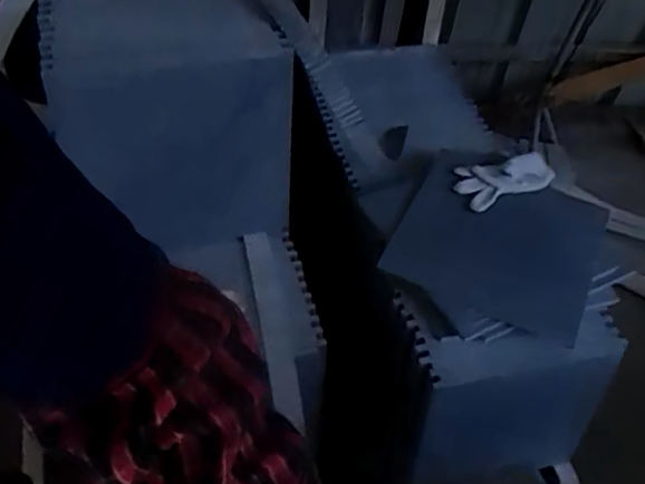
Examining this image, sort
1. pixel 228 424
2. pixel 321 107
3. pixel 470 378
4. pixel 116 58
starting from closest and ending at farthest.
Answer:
pixel 228 424
pixel 470 378
pixel 116 58
pixel 321 107

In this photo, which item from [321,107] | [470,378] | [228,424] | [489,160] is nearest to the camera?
[228,424]

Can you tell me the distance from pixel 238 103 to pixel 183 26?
0.18 meters

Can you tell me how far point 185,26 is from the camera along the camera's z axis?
39.43 inches

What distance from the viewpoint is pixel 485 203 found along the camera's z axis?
108.5 cm

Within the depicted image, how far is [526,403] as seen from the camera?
1004 millimetres

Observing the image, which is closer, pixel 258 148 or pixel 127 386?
pixel 127 386

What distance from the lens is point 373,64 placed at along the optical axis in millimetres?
1393

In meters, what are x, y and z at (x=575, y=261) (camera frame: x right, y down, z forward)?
(0.387, 0.030, 1.004)

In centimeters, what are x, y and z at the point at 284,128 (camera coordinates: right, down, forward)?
(-5.5, -16.2, 93.9)

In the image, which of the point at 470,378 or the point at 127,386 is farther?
the point at 470,378

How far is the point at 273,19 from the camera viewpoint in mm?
948

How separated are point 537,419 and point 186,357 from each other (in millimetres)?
872

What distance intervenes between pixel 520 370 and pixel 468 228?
0.26 metres

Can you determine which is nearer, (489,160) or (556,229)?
(556,229)

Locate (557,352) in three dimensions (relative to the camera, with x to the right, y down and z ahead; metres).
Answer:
(0.328, 0.155, 0.914)

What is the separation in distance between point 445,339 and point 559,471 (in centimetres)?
38.9

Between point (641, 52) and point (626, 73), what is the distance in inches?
3.20

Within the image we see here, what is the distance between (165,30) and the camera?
1.02 metres

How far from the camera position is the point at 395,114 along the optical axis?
1.35 m

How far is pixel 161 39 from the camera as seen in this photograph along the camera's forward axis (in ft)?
3.32

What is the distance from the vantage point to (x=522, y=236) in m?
1.05

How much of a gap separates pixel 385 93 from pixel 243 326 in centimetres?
107.8
